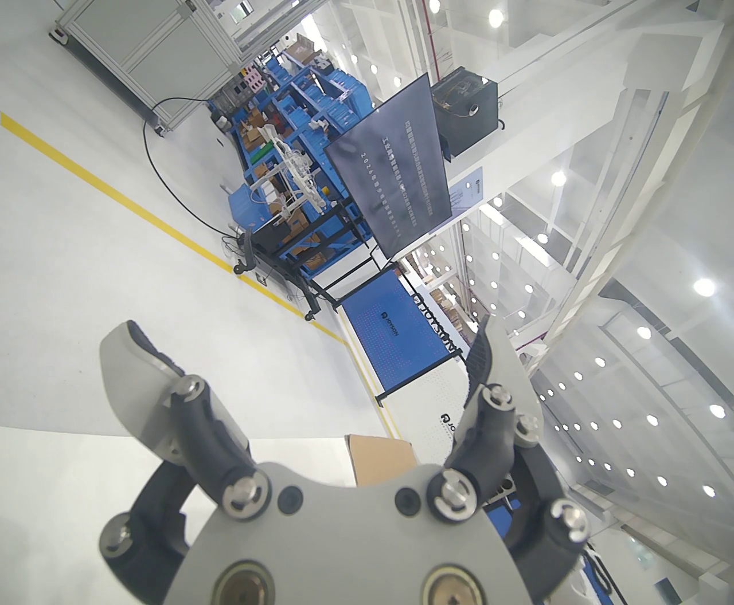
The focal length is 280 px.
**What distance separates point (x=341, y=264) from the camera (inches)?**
About 130.9 inches

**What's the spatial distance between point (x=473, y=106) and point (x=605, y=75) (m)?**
About 1.447 meters

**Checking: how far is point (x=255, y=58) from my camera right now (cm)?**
About 215.5 centimeters

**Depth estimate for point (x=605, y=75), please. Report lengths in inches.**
About 94.1 inches

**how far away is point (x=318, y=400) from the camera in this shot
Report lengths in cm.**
About 201.6 centimeters

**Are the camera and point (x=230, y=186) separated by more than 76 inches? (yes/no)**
Yes

